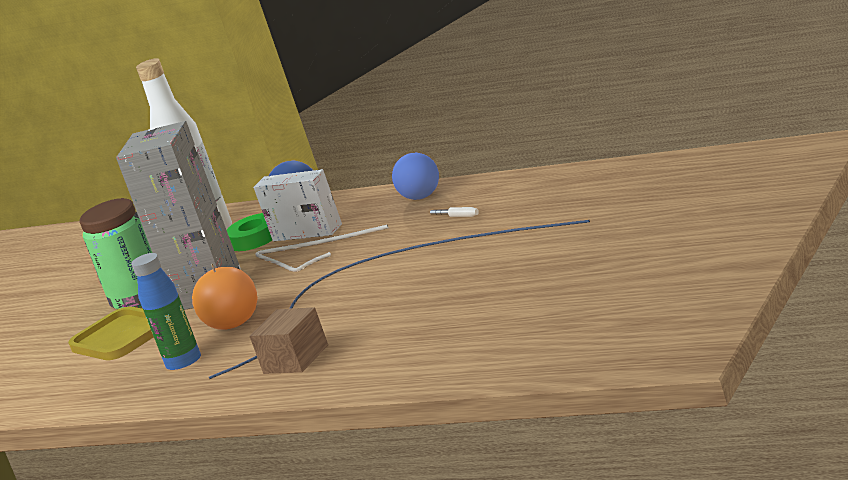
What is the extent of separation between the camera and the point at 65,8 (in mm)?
5285

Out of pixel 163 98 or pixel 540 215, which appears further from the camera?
pixel 163 98

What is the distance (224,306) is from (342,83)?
141.36 inches

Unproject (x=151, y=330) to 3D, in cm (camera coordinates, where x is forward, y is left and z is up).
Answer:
(270.9, 30.2, -10.0)

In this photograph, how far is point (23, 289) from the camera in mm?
3099

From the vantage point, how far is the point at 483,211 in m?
2.86

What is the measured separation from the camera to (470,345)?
253.6 cm

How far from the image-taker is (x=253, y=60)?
5227mm

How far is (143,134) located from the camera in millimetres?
2842

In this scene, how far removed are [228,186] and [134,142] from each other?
8.237ft

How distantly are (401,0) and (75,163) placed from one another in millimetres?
1251

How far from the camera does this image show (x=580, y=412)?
7.807 feet

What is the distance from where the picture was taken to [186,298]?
2.86m

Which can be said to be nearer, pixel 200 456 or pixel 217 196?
pixel 217 196

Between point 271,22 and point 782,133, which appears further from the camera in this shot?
point 271,22

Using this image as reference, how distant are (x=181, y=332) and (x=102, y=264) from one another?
0.24m

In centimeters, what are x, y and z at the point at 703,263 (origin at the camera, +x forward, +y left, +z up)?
(254.4, -29.0, -2.4)
